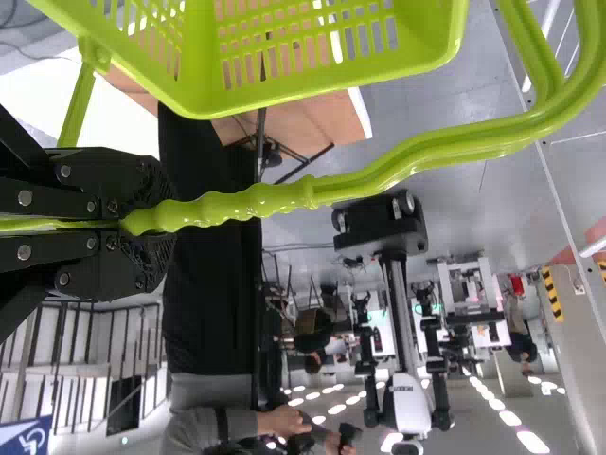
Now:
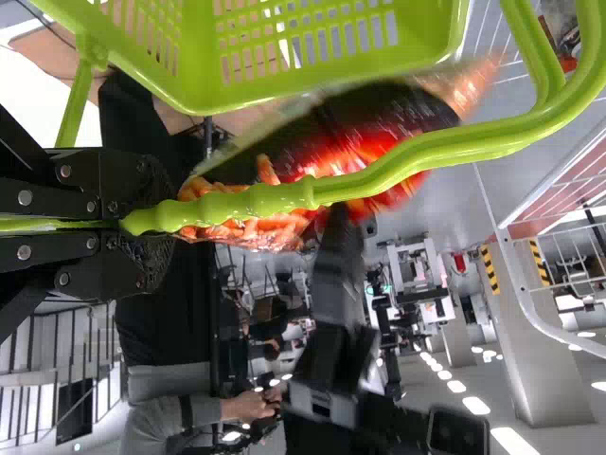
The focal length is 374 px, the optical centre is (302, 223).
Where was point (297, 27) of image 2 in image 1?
moved
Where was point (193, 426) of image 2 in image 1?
[229, 438]
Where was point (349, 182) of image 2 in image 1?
moved
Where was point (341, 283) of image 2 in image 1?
moved
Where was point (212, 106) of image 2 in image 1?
moved
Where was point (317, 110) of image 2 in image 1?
moved
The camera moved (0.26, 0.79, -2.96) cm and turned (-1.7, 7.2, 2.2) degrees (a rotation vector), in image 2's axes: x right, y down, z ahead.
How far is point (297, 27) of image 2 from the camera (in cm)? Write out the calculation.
Same point in image 1: it moved, so can't triangulate
Depth by eye: about 38.7 cm
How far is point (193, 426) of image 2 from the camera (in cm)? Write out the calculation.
Same point in image 1: (229, 438)
Lens distortion: small
Without the rotation = (229, 438) rotated by (1.7, -7.2, -2.2) degrees = (189, 434)
Disparity in y = 434 - 426 = 8 px, too small to triangulate
Depth by eye: about 111.7 cm
